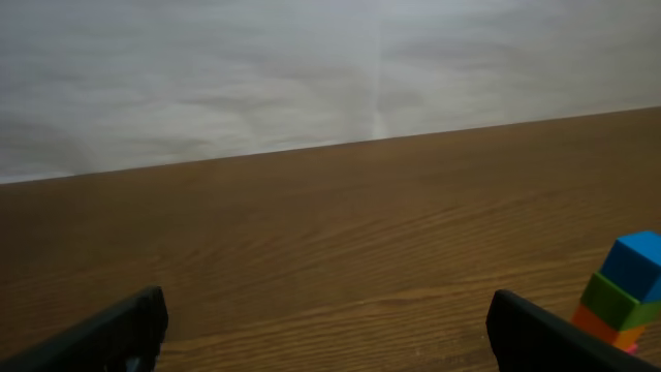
Operator: Going 210 mm along the direction the fingers point: short of the orange cube at (604, 329) still?
A: Yes
B: No
Robot: B: No
Operator: fingertips to the green cube at (616, 301) under 100 mm?
A: No
B: Yes
Robot: A: No
Operator: Sideways move to line up with the orange cube at (604, 329), please.
A: 179 mm to the right
B: 179 mm to the left
Robot: A: 179 mm to the right
